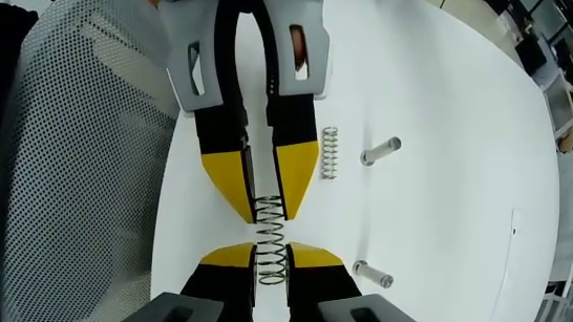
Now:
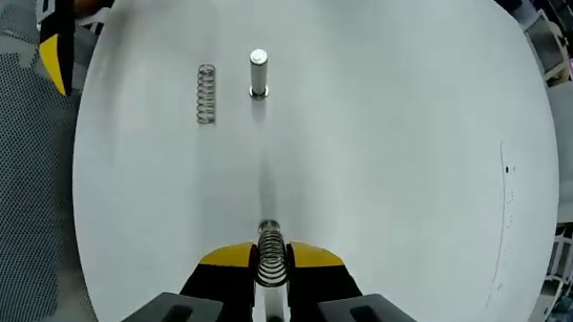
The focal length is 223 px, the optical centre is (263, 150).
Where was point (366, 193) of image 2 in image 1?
[423, 246]
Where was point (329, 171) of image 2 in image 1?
[405, 228]
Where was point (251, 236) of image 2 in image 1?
hidden
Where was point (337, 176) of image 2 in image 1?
[409, 232]
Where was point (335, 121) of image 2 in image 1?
[414, 191]
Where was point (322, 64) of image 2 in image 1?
[411, 143]
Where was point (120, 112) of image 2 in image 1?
hidden
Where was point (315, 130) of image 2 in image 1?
[401, 197]
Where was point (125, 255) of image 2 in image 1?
hidden
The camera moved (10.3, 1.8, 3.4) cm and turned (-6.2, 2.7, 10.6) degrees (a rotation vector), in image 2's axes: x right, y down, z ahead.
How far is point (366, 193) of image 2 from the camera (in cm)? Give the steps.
In image 1: (423, 246)
Lens distortion: too large to triangulate
Estimated depth ≈ 17.4 cm
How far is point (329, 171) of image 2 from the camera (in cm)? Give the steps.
In image 1: (405, 228)
Lens distortion: too large to triangulate
Estimated depth ≈ 17.7 cm
